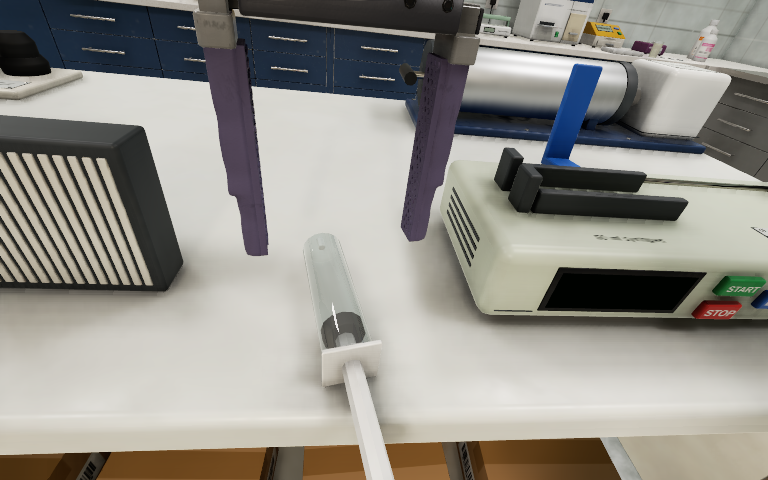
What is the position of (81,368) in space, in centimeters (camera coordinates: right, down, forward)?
(-17.2, 7.3, 19.9)

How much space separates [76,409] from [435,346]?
0.203m

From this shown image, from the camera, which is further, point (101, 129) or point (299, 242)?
point (299, 242)

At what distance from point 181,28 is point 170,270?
205.5 cm

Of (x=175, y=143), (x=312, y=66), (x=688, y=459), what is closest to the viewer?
(x=175, y=143)

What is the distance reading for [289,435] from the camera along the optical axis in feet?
0.643

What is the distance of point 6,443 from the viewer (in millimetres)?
179

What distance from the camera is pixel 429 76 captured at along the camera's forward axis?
16.6 cm

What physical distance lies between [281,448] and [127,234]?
0.650 meters

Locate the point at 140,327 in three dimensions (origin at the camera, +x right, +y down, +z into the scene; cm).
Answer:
(-15.6, 5.6, 22.5)

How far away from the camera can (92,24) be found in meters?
1.762

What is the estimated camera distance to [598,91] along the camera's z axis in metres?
0.609

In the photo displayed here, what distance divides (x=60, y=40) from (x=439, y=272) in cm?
249.6

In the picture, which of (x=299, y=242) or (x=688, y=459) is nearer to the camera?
(x=299, y=242)

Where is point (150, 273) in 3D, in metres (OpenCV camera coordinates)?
(-0.159, 0.023, 0.238)

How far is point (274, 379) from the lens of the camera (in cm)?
20.6

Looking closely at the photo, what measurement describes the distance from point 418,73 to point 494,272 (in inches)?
19.57

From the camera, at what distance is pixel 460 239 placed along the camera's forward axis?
0.290m

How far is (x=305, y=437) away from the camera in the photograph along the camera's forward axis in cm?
19.9

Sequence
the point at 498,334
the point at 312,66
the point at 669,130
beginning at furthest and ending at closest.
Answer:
the point at 312,66, the point at 669,130, the point at 498,334

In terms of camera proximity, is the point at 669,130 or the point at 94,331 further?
the point at 669,130

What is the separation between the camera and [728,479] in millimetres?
1043

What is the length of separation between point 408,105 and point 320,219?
0.428m
